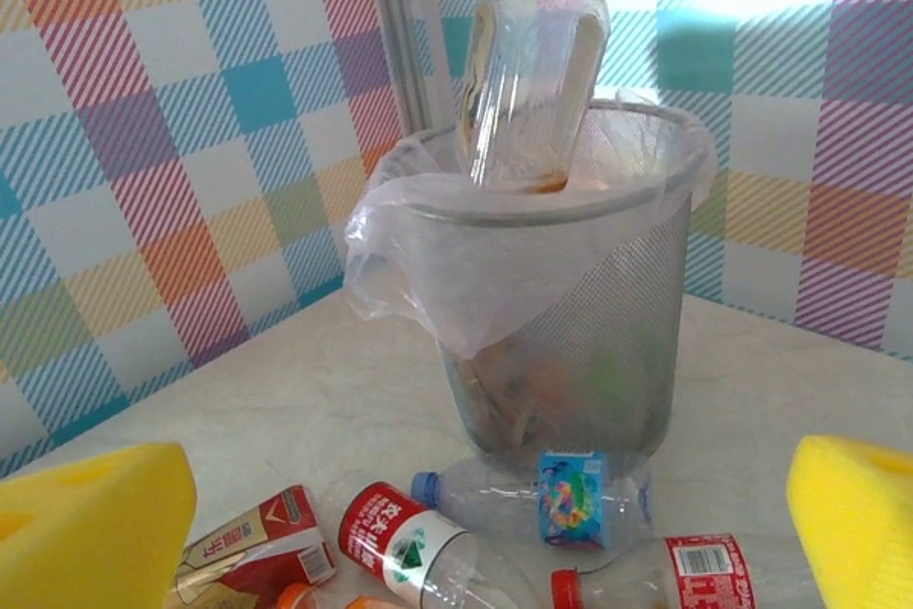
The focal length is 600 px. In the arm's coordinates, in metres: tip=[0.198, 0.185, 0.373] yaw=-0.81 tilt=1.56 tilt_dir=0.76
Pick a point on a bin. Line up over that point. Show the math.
Bin: pixel (608, 306)
Going straight down, the gripper lands: below the picture
Offset right in the picture ≈ 0.065 m
Offset up in the picture ≈ 0.280 m
Picture right, in the arm's axes = (cos(yaw), sin(yaw)) = (cos(-0.81), sin(-0.81)) = (0.689, -0.724)
Picture up, in the arm's axes = (-sin(yaw), cos(yaw)) = (0.724, 0.689)
Move = offset right · picture right + offset up · picture up = 0.065 · (0.689, -0.724) + 0.280 · (0.724, 0.689) = (0.248, 0.146) m
New position = tip + move = (0.198, 0.185) + (0.248, 0.146) = (0.446, 0.331) m
Length of the move = √(0.248² + 0.146²) = 0.288 m
Already lined up (within 0.02 m)? 0.288 ≥ 0.02, so no
